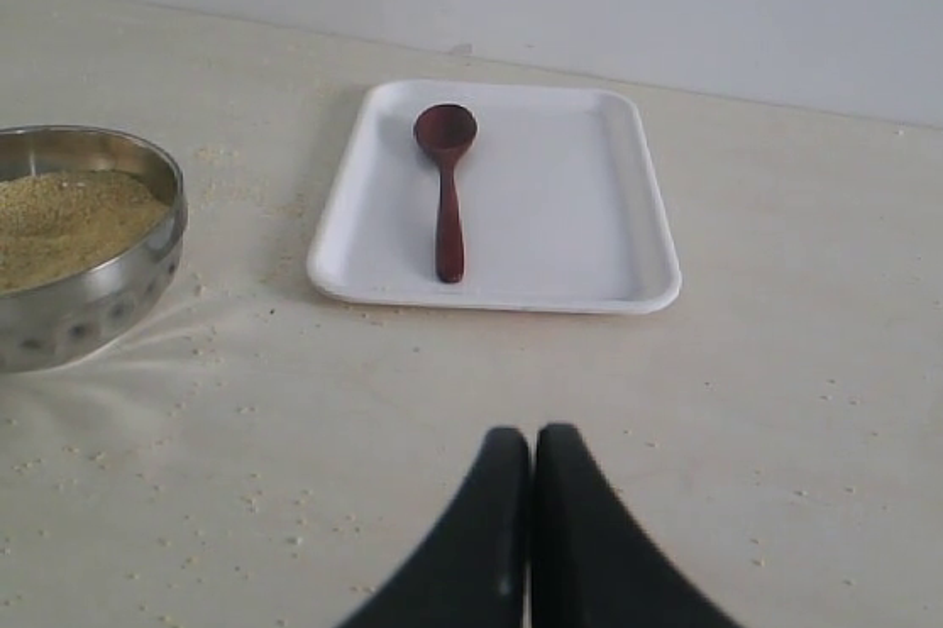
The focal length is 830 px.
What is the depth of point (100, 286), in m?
0.33
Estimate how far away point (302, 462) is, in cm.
33.9
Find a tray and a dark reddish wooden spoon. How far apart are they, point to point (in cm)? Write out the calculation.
Tray: pixel (566, 231), depth ≈ 48.4 cm
Dark reddish wooden spoon: pixel (446, 129), depth ≈ 55.0 cm
Offset in the image plane ≈ 10.4 cm
Depth offset = 55.0 - 48.4 = 6.6 cm
Total distance = √(offset in the image plane² + depth offset²) = √(10.4² + 6.6²) = 12.3 cm
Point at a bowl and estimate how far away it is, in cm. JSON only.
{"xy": [58, 322], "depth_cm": 32.3}
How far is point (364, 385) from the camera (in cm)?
37.5
